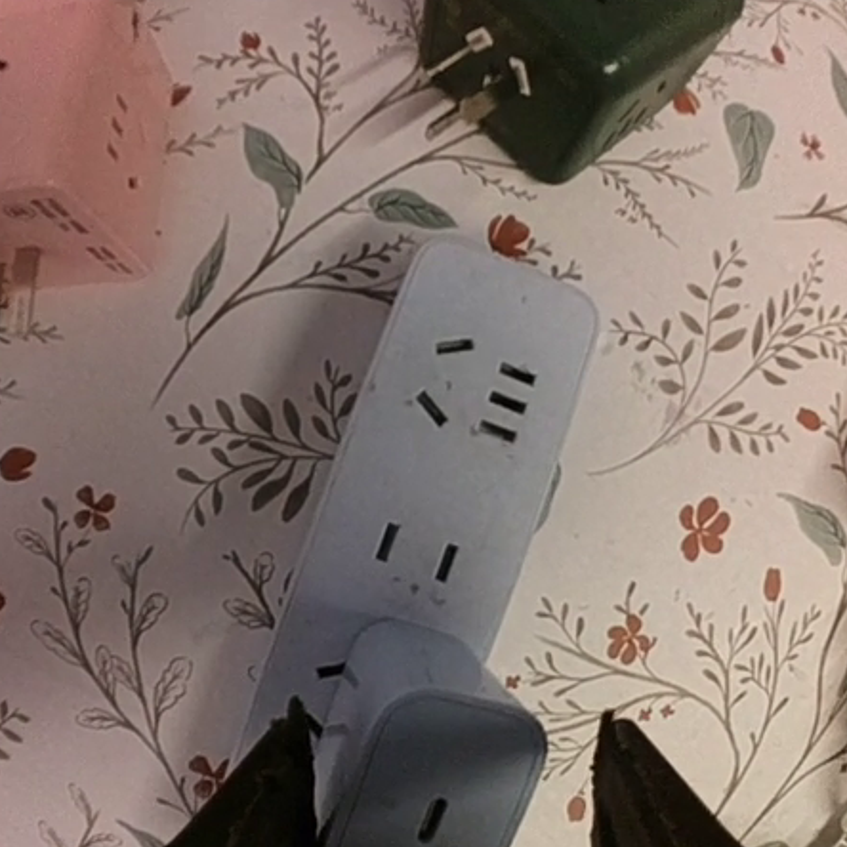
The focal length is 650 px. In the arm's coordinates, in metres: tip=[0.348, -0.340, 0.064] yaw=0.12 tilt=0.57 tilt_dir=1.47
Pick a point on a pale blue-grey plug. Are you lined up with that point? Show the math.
Pale blue-grey plug: at (426, 773)
Going straight down, the gripper lands at: (456, 749)
Gap right in the picture ~ -0.006 m
Gap up in the picture ~ 0.001 m
Picture right, in the arm's axes = (cos(yaw), sin(yaw)) = (cos(0.12), sin(0.12)) = (0.993, 0.120)
Picture up, in the arm's axes = (-sin(yaw), cos(yaw)) = (-0.120, 0.993)
Move = gap right * picture right + gap up * picture up = -0.006 * (0.993, 0.120) + 0.001 * (-0.120, 0.993) = (-0.006, 0.000) m
Goal = tip + move = (0.348, -0.340) + (-0.006, 0.000) = (0.342, -0.340) m
Length of the move = sqrt((-0.006)**2 + 0.000**2) = 0.006 m
Lined up (within 0.02 m)? 0.006 < 0.02, so yes
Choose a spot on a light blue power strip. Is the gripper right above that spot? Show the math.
Light blue power strip: at (454, 449)
Going straight down, the gripper lands at: (456, 749)
Gap right in the picture ~ 0.004 m
Gap up in the picture ~ 0.050 m
Picture right, in the arm's axes = (cos(yaw), sin(yaw)) = (cos(0.12), sin(0.12)) = (0.993, 0.120)
Picture up, in the arm's axes = (-sin(yaw), cos(yaw)) = (-0.120, 0.993)
Move = gap right * picture right + gap up * picture up = 0.004 * (0.993, 0.120) + 0.050 * (-0.120, 0.993) = (-0.002, 0.050) m
Goal = tip + move = (0.348, -0.340) + (-0.002, 0.050) = (0.346, -0.290) m
Length of the move = sqrt((-0.002)**2 + 0.050**2) = 0.050 m
Lined up (within 0.02 m)? 0.050 >= 0.02, so no
